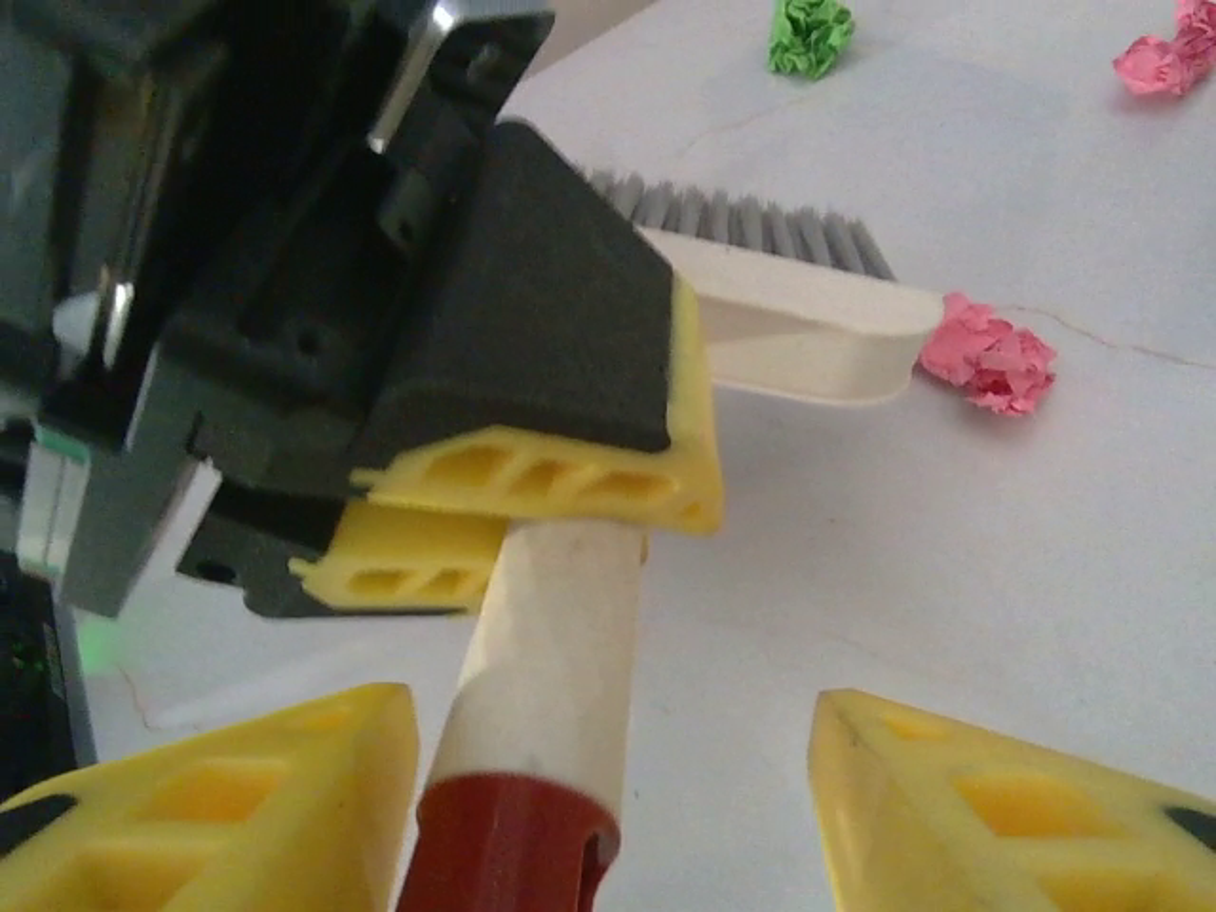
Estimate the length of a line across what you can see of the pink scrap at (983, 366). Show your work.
Physical span ≈ 3.1 cm
Endpoints: (966, 396), (1010, 322)
Span in the image = √((1010 - 966)² + (396 - 322)²) = 86 px
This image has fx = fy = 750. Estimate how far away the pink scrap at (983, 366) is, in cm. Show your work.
Depth = focal length × physical span / span in the image = 750 × 3.1 / 86 = 27.0 cm
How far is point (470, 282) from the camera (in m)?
0.091
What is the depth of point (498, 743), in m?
0.081
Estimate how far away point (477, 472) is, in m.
0.092
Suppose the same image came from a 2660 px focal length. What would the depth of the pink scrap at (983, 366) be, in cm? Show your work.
Depth = focal length × physical span / span in the image = 2660 × 3.1 / 86 = 95.9 cm
